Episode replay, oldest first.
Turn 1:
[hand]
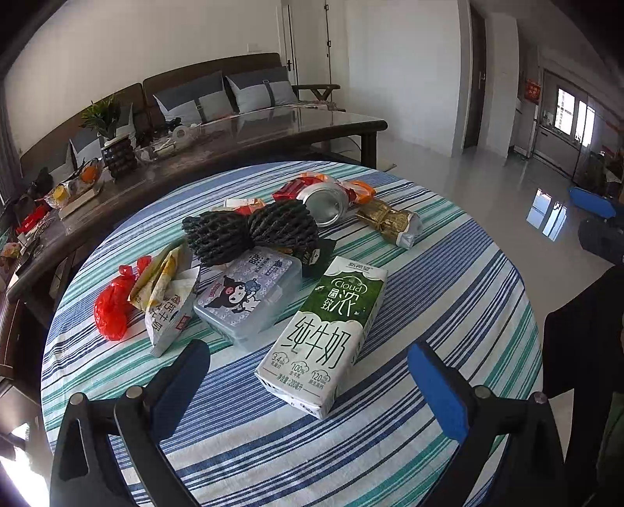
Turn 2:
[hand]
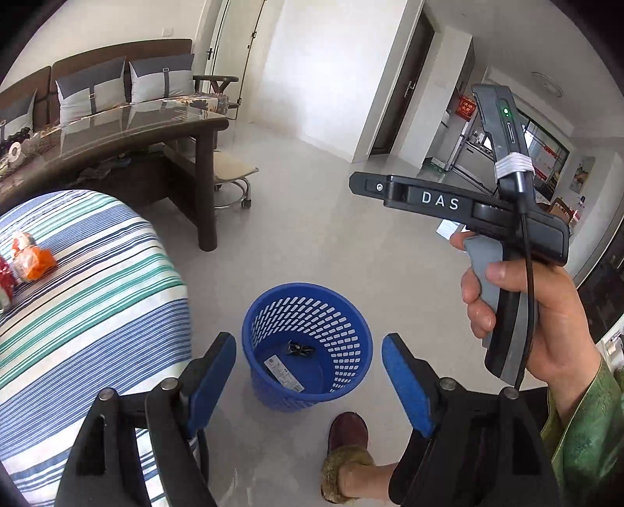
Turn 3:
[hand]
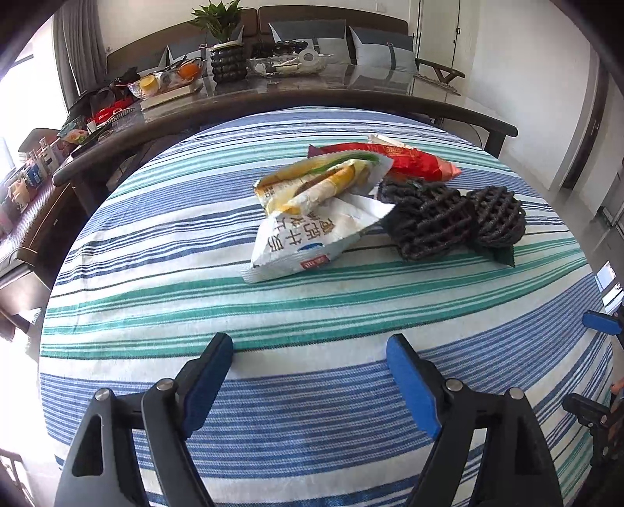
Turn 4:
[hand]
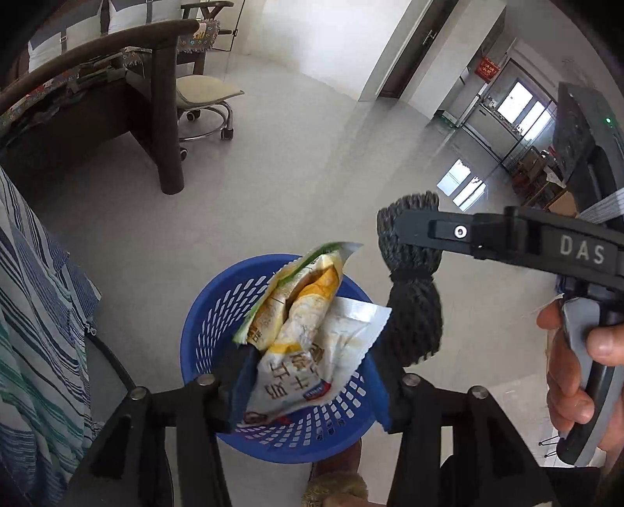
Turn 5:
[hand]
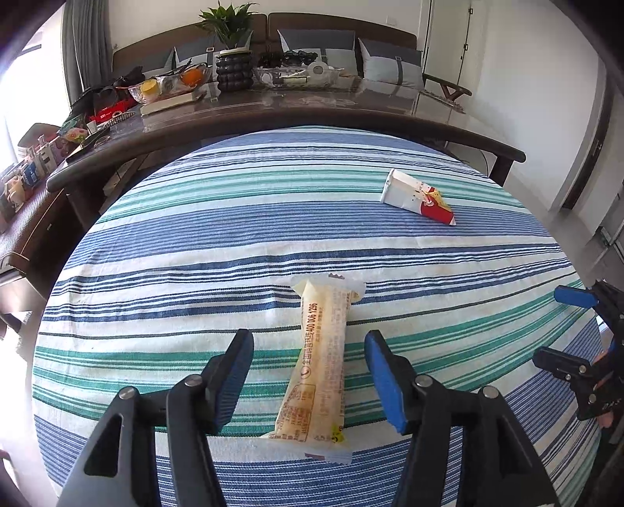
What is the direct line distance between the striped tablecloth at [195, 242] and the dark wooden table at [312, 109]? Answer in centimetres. about 32.0 centimeters
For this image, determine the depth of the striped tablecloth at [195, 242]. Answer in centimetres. about 17.6 centimeters
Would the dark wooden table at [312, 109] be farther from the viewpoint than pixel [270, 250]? yes
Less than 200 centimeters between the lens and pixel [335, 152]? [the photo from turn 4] yes
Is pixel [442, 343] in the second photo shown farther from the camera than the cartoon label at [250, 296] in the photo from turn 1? yes
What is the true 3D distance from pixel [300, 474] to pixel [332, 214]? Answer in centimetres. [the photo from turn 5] about 19.2 centimeters
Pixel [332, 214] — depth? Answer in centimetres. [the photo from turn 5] about 20.4 centimeters
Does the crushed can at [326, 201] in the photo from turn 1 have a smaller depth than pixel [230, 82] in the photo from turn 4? yes
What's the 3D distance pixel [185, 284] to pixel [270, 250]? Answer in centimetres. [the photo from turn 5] about 6.7 centimeters
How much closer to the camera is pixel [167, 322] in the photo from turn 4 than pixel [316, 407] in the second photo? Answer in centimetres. 12.8 centimeters
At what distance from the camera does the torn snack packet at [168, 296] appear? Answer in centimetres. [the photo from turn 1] about 18.5 centimeters
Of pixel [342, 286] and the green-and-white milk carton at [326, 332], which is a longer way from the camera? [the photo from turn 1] pixel [342, 286]
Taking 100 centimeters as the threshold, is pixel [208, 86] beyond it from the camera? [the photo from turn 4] no
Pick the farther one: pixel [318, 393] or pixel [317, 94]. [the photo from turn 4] pixel [317, 94]
